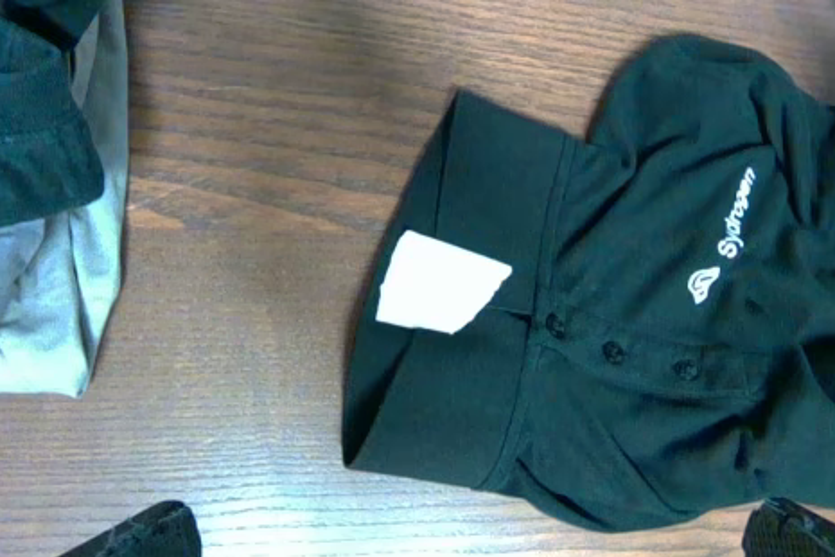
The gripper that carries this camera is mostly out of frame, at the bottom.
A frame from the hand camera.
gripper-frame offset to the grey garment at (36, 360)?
175 mm left, 43 mm down, 130 mm forward
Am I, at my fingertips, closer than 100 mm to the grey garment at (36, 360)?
no
